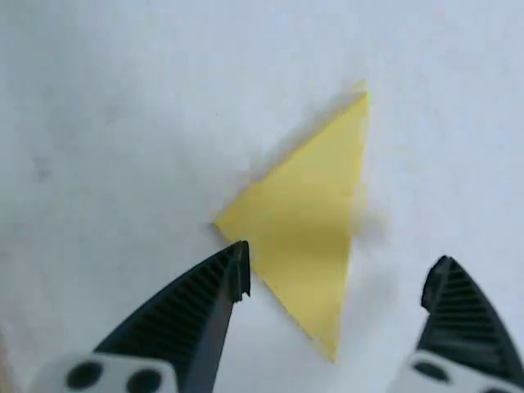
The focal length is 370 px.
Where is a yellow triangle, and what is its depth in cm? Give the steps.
Location: (291, 216)
Edges: (224, 210), (348, 227)
Size in the image = √((348 − 224)² + (227 − 210)²) = 125 px
Actual size ≈ 5.0 cm
Distance = focal length × actual size ÷ size in the image = 370 × 5.0 ÷ 125 = 14.8 cm
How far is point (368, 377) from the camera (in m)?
0.16
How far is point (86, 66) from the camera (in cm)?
14.0
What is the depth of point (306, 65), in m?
0.14
